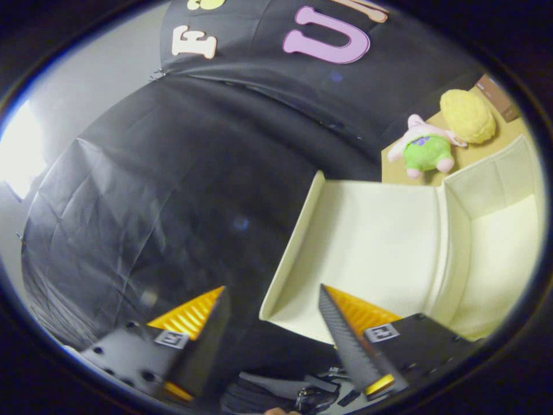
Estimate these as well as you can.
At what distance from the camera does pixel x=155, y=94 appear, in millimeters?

623 mm

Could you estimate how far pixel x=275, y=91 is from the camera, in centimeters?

77.9 cm

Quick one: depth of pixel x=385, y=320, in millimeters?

77 mm

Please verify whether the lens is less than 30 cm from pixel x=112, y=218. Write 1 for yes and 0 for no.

0

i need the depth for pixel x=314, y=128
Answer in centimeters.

79.7 cm

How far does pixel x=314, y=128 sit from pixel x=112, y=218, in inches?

35.5 in

